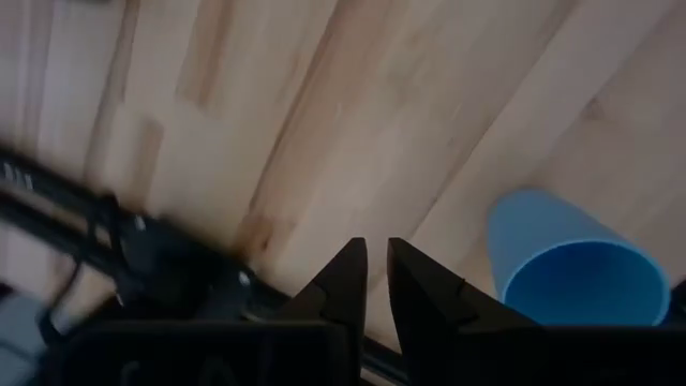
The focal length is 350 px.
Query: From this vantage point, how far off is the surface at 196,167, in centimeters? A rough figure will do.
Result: Depth: 31 centimeters.
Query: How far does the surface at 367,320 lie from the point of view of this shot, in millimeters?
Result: The depth is 351 millimeters.
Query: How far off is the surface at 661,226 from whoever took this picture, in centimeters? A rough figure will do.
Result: Roughly 27 centimeters from the viewpoint.
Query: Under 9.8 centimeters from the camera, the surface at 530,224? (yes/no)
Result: No
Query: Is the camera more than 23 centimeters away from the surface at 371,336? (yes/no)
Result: Yes
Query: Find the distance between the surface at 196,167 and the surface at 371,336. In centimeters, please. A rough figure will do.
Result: 24 centimeters
